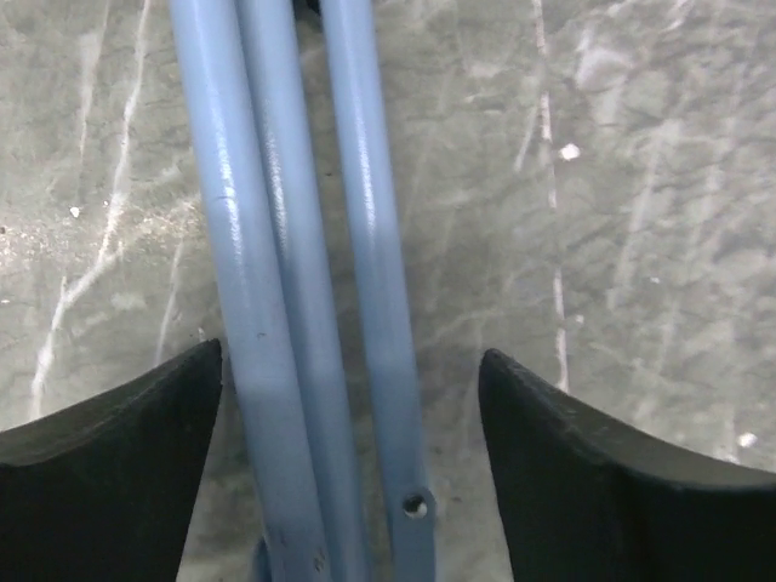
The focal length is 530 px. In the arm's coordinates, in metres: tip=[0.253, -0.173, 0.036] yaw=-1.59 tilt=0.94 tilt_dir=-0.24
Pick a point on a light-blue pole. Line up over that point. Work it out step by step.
Light-blue pole: at (224, 140)
Where the gripper would land: (350, 355)
Gap right in the image ~ -0.036 m
Gap up in the image ~ 0.048 m
Image right, in the arm's axes = (cos(yaw), sin(yaw)) = (cos(-1.59), sin(-1.59)) = (-0.019, -1.000)
Image up, in the arm's axes = (-sin(yaw), cos(yaw)) = (1.000, -0.019)
Move = gap right * image right + gap up * image up = -0.036 * (-0.019, -1.000) + 0.048 * (1.000, -0.019) = (0.049, 0.035) m
Goal = tip + move = (0.253, -0.173) + (0.049, 0.035) = (0.302, -0.138) m
Length of the move = sqrt(0.049**2 + 0.035**2) = 0.060 m
Lined up before moving (within 0.02 m)? 0.060 >= 0.02, so no
